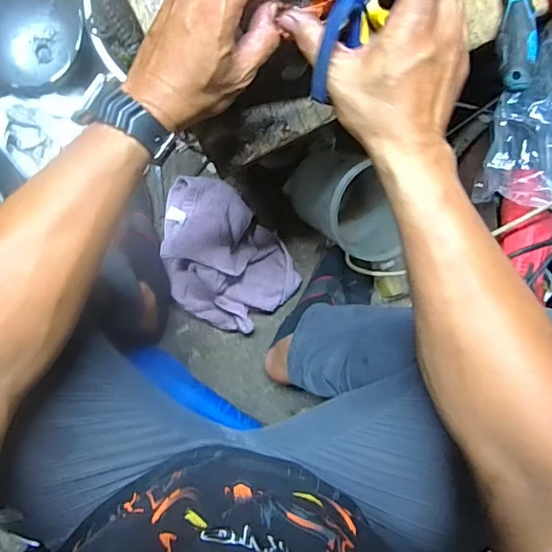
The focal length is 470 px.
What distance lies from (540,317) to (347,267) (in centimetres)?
45.6

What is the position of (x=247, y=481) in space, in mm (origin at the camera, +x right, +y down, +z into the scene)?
(-26, 164, 383)

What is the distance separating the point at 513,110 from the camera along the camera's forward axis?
587mm

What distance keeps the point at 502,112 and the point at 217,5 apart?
42.8 centimetres

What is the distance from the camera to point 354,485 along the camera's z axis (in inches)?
18.67

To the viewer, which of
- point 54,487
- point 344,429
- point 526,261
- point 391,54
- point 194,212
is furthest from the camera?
point 194,212

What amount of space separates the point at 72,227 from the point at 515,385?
300 mm

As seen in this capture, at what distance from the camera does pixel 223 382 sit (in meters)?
0.830

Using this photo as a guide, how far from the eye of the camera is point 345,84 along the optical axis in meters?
0.331

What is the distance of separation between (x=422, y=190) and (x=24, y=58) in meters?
0.681

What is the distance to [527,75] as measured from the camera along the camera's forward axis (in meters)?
0.463

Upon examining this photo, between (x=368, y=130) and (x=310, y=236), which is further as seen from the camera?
(x=310, y=236)

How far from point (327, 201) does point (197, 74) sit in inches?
13.69

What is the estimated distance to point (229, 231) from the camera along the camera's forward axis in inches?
28.24

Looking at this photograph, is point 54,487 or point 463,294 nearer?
point 463,294

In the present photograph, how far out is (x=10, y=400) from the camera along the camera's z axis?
0.929 ft

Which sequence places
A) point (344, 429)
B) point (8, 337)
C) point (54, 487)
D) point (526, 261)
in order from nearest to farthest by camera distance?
point (8, 337)
point (54, 487)
point (344, 429)
point (526, 261)

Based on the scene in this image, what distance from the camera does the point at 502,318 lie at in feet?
1.060

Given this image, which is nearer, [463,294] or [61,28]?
[463,294]

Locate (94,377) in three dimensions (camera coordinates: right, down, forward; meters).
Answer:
(-0.174, 0.096, 0.431)

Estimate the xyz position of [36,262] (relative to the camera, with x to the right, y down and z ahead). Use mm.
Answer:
(-150, -9, 278)

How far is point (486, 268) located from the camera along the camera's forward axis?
32.9cm

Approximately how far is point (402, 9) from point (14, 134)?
58.2cm
